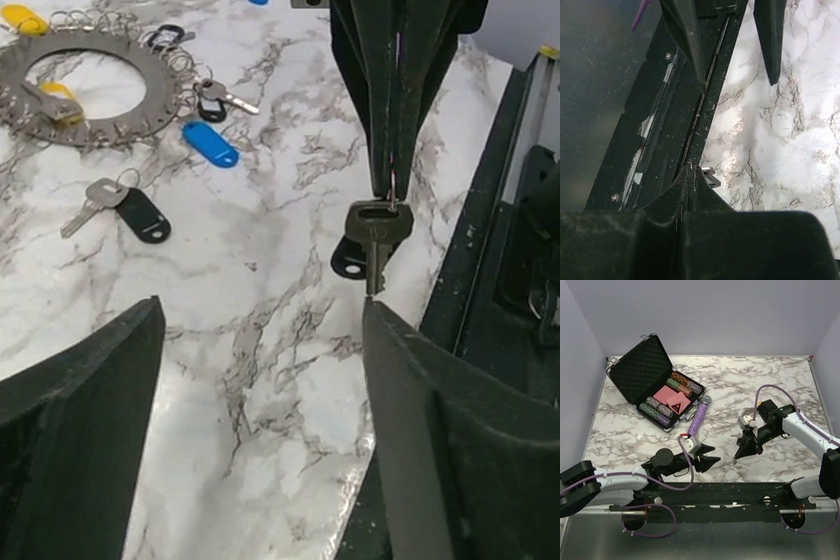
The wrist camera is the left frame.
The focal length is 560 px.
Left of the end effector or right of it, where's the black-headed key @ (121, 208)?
My answer: left.
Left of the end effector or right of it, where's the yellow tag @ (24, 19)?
My answer: left.
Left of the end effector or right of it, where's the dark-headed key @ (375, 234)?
My answer: right.
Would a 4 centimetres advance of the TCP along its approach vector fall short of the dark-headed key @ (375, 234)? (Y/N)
Y.
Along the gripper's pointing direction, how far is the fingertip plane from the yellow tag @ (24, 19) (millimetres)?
Approximately 344 millimetres.
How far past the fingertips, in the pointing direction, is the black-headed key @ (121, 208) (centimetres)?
Looks like 15.9 centimetres.
